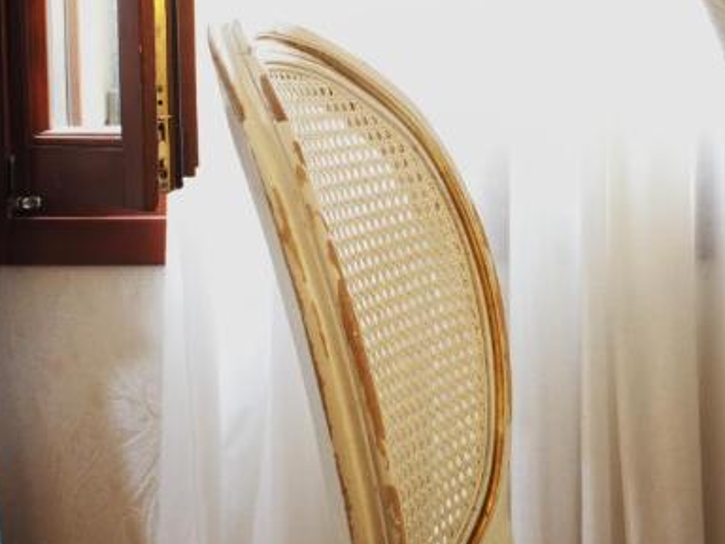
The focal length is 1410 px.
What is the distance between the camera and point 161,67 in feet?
5.72

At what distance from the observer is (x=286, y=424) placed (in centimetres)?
198

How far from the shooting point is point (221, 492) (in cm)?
203

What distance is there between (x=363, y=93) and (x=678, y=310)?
0.84 m

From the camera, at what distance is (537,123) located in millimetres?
1849

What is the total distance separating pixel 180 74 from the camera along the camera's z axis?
70.0 inches

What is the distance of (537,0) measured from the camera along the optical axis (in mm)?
1860

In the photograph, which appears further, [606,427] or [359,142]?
[606,427]

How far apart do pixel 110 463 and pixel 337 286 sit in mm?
1379

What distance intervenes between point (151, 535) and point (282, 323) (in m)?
0.42

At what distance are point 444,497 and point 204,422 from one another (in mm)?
929

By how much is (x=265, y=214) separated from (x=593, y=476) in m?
1.10

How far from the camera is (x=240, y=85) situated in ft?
2.95

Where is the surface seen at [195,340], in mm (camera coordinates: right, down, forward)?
(-224, 92, 1985)

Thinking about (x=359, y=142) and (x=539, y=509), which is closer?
(x=359, y=142)

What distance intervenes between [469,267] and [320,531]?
86 centimetres

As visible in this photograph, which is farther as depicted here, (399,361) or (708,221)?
(708,221)

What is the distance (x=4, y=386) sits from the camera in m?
2.20

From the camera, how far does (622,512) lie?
1.91 metres

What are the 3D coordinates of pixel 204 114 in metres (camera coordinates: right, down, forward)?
(-0.22, -0.22, 2.01)

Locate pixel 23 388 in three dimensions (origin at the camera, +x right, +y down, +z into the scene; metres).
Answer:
(-0.50, 0.17, 2.19)
